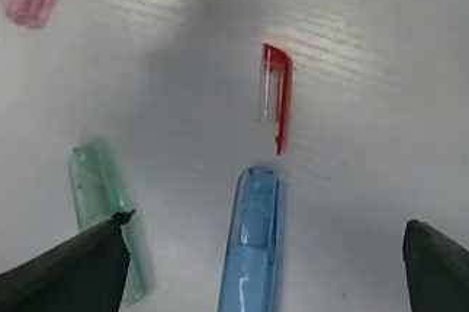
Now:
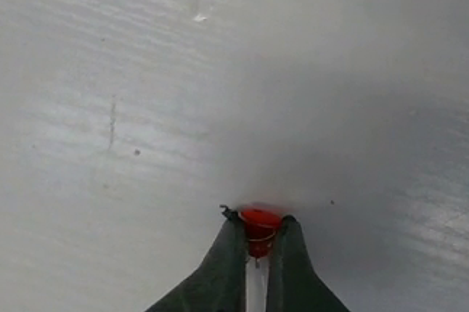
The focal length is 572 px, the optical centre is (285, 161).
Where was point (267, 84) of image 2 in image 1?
out of view
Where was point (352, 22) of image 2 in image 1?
out of view
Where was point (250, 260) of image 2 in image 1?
on the gripper
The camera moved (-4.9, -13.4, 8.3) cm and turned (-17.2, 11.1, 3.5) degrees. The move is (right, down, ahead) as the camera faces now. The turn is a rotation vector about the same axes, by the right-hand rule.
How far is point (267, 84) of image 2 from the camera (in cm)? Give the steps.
Match in image 1: out of view, so can't triangulate
Estimated depth ≈ 13.6 cm
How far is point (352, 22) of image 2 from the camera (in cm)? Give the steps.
Match in image 1: out of view, so can't triangulate
Estimated depth ≈ 12.9 cm
